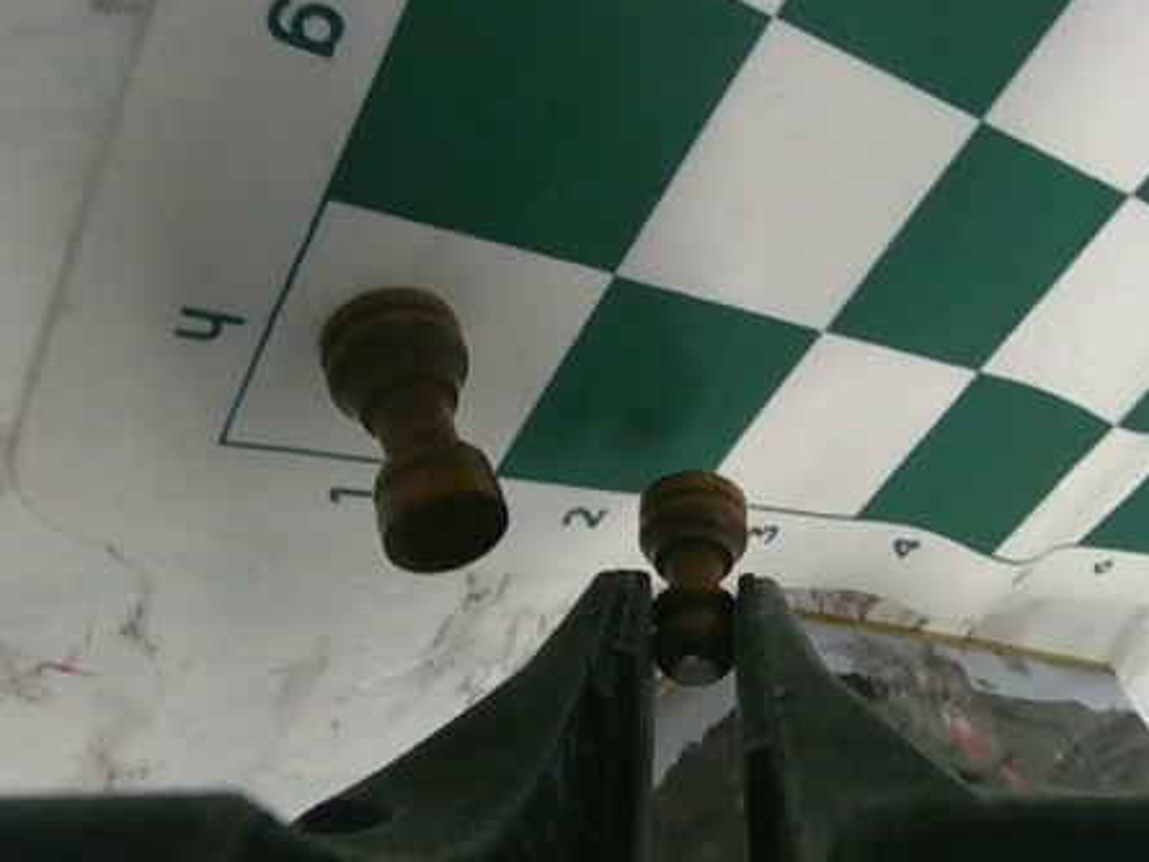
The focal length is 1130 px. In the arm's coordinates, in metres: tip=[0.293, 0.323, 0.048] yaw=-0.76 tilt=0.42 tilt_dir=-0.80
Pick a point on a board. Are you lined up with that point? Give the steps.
Board: pixel (946, 156)
Where the gripper would land: (619, 438)
Error right in the image ≈ 0.049 m
Error up in the image ≈ 0.036 m
Image right, in the arm's axes = (cos(yaw), sin(yaw)) = (cos(-0.76), sin(-0.76)) = (0.725, -0.689)
Image up, in the arm's axes = (-sin(yaw), cos(yaw)) = (0.689, 0.725)
Move = error right * image right + error up * image up = 0.049 * (0.725, -0.689) + 0.036 * (0.689, 0.725) = (0.060, -0.008) m
Goal = tip + move = (0.293, 0.323) + (0.060, -0.008) = (0.353, 0.315) m
Distance to move = sqrt(0.060^2 + (-0.008)^2) = 0.061 m
Lined up (within 0.02 m)? 0.061 >= 0.02, so no
